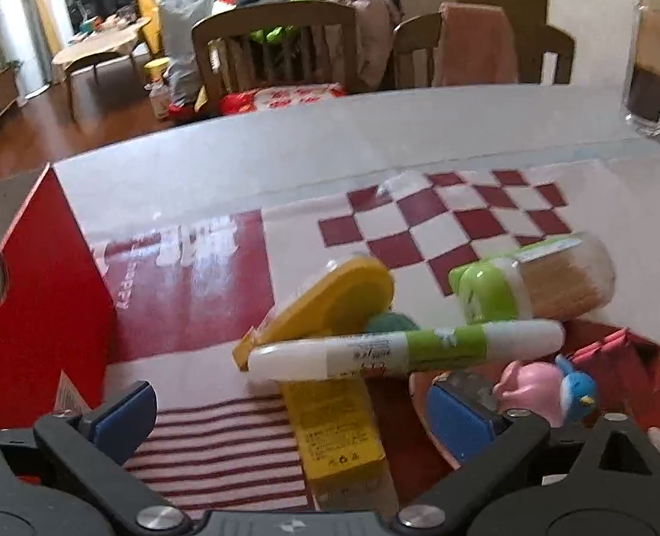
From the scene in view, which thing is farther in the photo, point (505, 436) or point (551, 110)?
point (551, 110)

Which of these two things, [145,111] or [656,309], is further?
[145,111]

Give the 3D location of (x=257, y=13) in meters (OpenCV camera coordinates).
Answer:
(-0.180, -0.687, 1.055)

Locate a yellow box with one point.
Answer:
[338, 431]

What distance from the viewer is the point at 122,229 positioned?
1.119 feet

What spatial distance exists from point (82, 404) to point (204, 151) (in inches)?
12.10

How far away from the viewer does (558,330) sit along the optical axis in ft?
0.611

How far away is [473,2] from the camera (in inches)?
71.32

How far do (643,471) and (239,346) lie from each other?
7.49 inches

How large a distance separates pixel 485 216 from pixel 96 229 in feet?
1.022

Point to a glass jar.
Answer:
(650, 68)

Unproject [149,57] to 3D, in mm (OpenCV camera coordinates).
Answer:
(-1578, -1914, 3477)

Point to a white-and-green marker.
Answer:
[408,352]

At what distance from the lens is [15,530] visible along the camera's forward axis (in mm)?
45

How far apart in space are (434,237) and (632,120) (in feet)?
1.285

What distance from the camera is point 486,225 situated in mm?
294

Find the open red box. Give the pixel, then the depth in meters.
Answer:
(17, 310), 0.148 meters

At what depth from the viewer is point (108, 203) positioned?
1.231ft

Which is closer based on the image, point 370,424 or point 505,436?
point 505,436

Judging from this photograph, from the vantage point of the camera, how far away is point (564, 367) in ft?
0.546

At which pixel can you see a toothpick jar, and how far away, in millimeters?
(541,279), 206 millimeters

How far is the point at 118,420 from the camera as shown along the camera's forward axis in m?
0.107

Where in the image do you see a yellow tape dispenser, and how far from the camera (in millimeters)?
(326, 304), 215 millimeters
